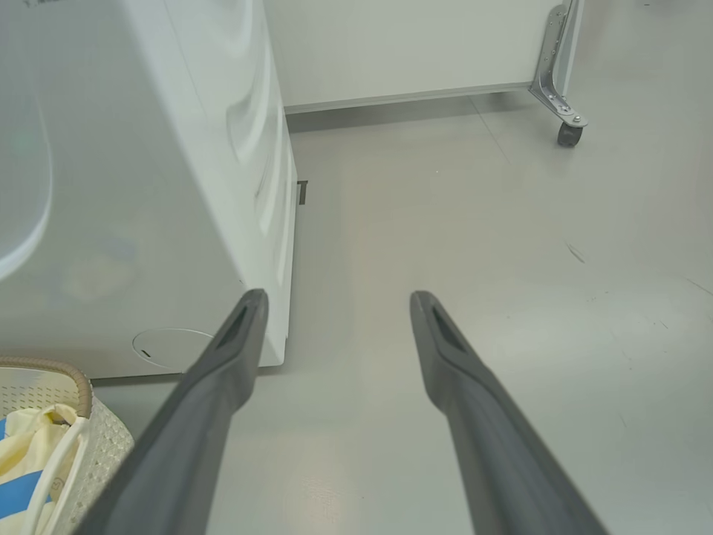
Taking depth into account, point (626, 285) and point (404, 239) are 32 cm apart.
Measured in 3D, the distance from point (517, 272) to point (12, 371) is 64 cm.
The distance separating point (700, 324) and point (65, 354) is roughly 77 cm.
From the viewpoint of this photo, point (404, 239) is 62 cm away.
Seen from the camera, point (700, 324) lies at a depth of 50 cm.
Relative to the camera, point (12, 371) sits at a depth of 34 cm.
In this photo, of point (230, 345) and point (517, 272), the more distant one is point (517, 272).
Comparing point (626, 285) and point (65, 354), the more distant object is point (626, 285).
